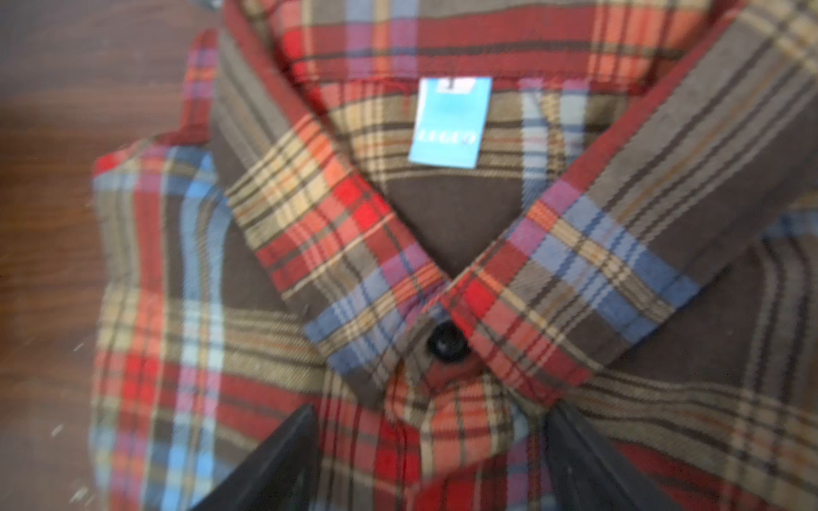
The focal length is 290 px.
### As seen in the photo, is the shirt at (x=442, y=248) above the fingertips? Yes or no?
yes

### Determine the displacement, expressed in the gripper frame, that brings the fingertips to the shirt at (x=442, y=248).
10 mm to the right, 46 mm up, 25 mm forward

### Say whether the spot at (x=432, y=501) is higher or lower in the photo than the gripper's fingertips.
lower

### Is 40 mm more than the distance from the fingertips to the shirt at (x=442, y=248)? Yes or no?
no

